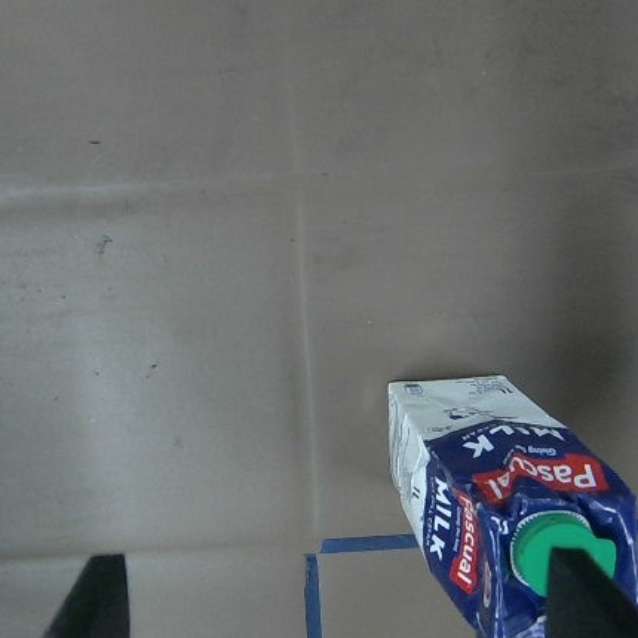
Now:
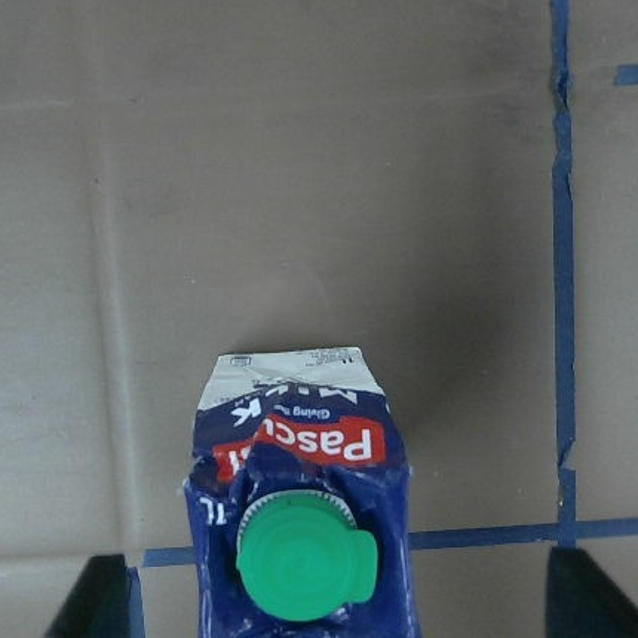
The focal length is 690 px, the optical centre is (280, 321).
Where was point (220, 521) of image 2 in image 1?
[505, 532]
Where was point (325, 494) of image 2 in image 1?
[573, 513]
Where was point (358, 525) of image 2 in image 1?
[598, 535]
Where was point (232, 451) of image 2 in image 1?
[490, 480]
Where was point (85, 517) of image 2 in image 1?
[273, 513]
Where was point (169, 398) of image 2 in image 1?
[346, 416]
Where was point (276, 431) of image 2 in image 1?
[525, 466]
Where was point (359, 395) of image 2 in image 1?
[561, 433]
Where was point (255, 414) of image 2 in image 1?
[489, 449]
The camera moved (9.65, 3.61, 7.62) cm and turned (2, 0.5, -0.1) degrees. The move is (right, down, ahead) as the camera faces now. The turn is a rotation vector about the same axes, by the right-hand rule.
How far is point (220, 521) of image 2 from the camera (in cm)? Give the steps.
Match in image 1: (505, 532)
Lens distortion: small
With the camera's turn undone = (505, 532) rotated by (-2, -0.5, 0.1) degrees = (500, 558)
Shift in x = 500 - 220 = 280 px
Pixels from centre = 500 - 280 = 220 px
Depth = (focal length * move right - pixels from centre * move ahead) / shift = (690 * 9.65 - 220 * 7.62) / 280 = (6658.5 - 1676.4) / 280 = 4982.1 / 280 = 17.8 cm
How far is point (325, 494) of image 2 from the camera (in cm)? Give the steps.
Match in image 1: (573, 513)
Lens distortion: small
With the camera's turn undone = (573, 513) rotated by (-2, -0.5, 0.1) degrees = (569, 539)
Shift in x = 569 - 325 = 244 px
Pixels from centre = 569 - 280 = 289 px
Depth = (focal length * move right - pixels from centre * move ahead) / shift = (690 * 9.65 - 289 * 7.62) / 244 = (6658.5 - 2202.18) / 244 = 4456.32 / 244 = 18.3 cm
